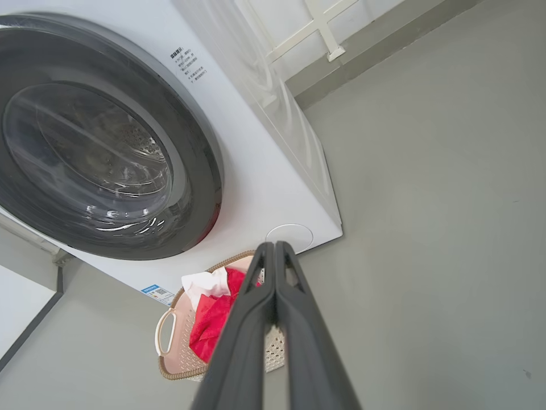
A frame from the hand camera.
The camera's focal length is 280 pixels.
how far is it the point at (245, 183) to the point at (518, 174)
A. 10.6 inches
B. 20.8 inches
B. 20.8 inches
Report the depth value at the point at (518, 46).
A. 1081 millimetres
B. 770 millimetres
B. 770 millimetres
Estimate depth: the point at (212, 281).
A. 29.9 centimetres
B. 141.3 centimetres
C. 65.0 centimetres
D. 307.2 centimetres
C. 65.0 centimetres
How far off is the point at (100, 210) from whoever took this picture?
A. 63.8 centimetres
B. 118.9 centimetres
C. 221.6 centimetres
A. 63.8 centimetres
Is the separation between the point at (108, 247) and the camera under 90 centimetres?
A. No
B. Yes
B. Yes
